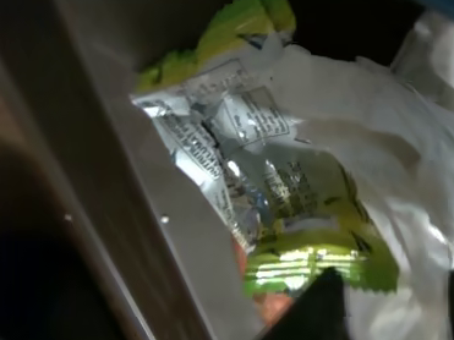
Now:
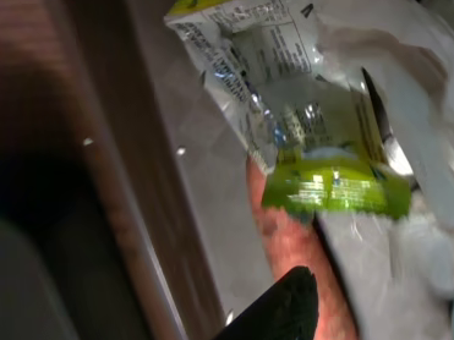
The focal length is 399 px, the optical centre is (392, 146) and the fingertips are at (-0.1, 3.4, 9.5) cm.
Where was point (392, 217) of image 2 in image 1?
[381, 289]
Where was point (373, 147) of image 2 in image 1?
[359, 205]
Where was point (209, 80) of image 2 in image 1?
[181, 157]
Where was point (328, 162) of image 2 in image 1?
[309, 236]
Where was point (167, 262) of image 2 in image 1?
[158, 328]
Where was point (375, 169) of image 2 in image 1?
[359, 237]
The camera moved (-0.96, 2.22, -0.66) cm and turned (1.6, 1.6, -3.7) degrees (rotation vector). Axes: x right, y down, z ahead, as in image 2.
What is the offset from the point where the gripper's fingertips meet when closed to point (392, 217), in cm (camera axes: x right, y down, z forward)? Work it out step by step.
Same point in image 1: (381, 289)
Lens distortion: small
With the camera's turn undone = (381, 289) rotated by (-1.6, -1.6, 3.7) degrees = (360, 301)
Disparity in y = 301 - 217 = 84 px
Pixels from centre = 301 - 146 = 155 px
Depth = (focal length * move down - pixels from centre * move ahead) / disparity = (399 * 2.22 - 155 * (-0.66)) / 84 = (885.78 - (-102.3)) / 84 = 988.08 / 84 = 11.8 cm
Right of the camera = (x - centre x) * depth / focal length = (392 - 392) * 11.8 / 399 = 0.0 cm
Down from the camera = (y - centre y) * depth / focal length = (217 - 146) * 11.8 / 399 = 2.1 cm
From the fingertips = (right, down, depth) - fingertips = (0.0, 2.1, 11.8) - (-0.1, 3.4, 9.5) = (0.1, -1.3, 2.3) cm
If I closed now, would that point be between the fingertips? no
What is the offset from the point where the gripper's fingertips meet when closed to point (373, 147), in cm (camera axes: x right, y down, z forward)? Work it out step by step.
Same point in image 1: (359, 205)
Lens distortion: small
With the camera's turn undone = (359, 205) rotated by (-1.6, -1.6, 3.7) degrees = (343, 214)
Disparity in y = 214 - 147 = 67 px
Pixels from centre = 214 - 146 = 68 px
Depth = (focal length * move down - pixels from centre * move ahead) / disparity = (399 * 2.22 - 68 * (-0.66)) / 67 = (885.78 - (-44.88)) / 67 = 930.66 / 67 = 13.9 cm
Right of the camera = (x - centre x) * depth / focal length = (373 - 392) * 13.9 / 399 = -0.7 cm
Down from the camera = (y - centre y) * depth / focal length = (147 - 146) * 13.9 / 399 = 0.0 cm
From the fingertips = (right, down, depth) - fingertips = (-0.7, 0.0, 13.9) - (-0.1, 3.4, 9.5) = (-0.6, -3.4, 4.4) cm
If I closed now, would that point be between the fingertips? no
